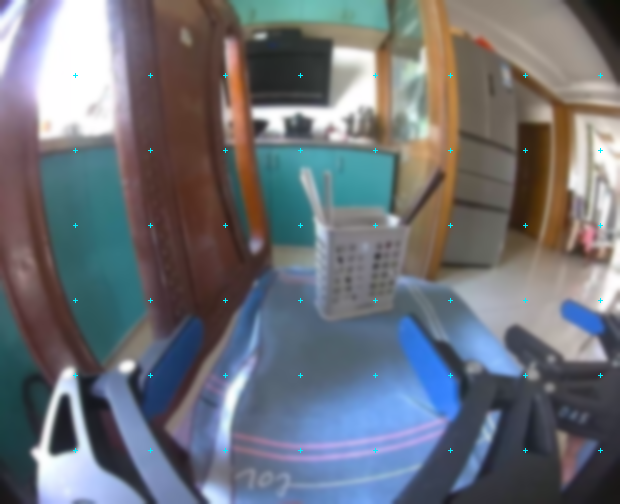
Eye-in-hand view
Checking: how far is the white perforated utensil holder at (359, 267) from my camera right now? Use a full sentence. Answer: The range from the camera to the white perforated utensil holder at (359, 267) is 35.4 cm.
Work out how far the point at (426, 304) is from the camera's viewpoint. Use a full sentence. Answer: The distance between the lens and the point at (426, 304) is 39.8 cm.
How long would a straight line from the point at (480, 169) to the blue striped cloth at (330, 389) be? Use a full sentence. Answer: The 3D distance between the point at (480, 169) and the blue striped cloth at (330, 389) comes to 178.5 cm.
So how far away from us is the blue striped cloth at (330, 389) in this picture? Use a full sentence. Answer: In this image, the depth of the blue striped cloth at (330, 389) is roughly 24.8 cm.
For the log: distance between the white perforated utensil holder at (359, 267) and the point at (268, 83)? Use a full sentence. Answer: The real-world distance between the white perforated utensil holder at (359, 267) and the point at (268, 83) is approximately 190.7 cm.
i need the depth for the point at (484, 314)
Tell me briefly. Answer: The depth of the point at (484, 314) is 107.7 cm.
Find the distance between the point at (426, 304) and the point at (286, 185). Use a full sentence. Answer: distance from the point at (426, 304) to the point at (286, 185) is roughly 135.5 cm
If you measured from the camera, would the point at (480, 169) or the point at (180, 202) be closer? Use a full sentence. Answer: The nearer to the camera, of the point at (480, 169) and the point at (180, 202), is the point at (180, 202).
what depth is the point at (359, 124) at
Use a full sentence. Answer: The point at (359, 124) lies at roughly 171.4 cm from the camera.
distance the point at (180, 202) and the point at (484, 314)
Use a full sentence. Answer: The point at (180, 202) and the point at (484, 314) are 147.7 cm apart.
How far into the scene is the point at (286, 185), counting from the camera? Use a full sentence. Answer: The estimated depth of the point at (286, 185) from the camera is 157.9 cm.
